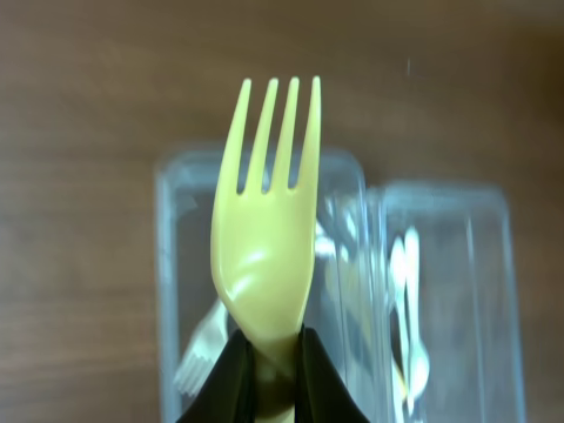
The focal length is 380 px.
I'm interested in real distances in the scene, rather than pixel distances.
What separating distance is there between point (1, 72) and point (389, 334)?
382 mm

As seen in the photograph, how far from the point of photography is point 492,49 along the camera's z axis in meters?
0.483

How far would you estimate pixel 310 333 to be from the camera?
0.292ft

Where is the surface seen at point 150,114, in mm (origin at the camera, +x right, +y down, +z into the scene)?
(-104, -77, 300)

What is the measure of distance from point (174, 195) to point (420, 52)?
0.319 meters

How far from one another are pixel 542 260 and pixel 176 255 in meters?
0.449

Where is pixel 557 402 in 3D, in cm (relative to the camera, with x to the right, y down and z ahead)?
(33.6, 23.3, 46.4)

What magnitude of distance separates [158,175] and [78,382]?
0.517 ft

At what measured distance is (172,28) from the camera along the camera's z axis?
0.314 metres

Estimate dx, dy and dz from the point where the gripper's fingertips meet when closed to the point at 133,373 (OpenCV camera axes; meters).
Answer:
(-0.106, 0.084, 0.180)

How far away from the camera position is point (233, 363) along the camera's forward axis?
0.239 ft

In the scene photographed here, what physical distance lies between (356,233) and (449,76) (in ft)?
0.758

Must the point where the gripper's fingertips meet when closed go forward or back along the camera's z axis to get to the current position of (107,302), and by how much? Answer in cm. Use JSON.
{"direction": "forward", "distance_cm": 17.8}

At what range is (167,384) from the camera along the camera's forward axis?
0.284 meters

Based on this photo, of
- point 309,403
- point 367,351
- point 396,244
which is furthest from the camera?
point 396,244

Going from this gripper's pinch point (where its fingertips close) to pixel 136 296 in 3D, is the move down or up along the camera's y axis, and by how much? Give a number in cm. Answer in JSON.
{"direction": "down", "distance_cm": 2.9}

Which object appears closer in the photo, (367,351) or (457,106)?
(367,351)

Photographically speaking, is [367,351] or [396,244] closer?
[367,351]

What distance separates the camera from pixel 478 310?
16.75 inches

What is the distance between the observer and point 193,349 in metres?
0.294

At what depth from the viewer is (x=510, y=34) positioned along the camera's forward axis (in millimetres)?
502

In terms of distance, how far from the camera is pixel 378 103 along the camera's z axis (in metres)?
0.396

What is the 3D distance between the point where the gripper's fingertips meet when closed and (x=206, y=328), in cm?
22.1

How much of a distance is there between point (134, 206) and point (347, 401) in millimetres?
260

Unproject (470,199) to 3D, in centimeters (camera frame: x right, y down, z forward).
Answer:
(21.6, -1.4, 43.8)

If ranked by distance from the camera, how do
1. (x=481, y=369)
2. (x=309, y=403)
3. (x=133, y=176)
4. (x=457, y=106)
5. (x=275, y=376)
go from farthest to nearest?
1. (x=457, y=106)
2. (x=481, y=369)
3. (x=133, y=176)
4. (x=275, y=376)
5. (x=309, y=403)
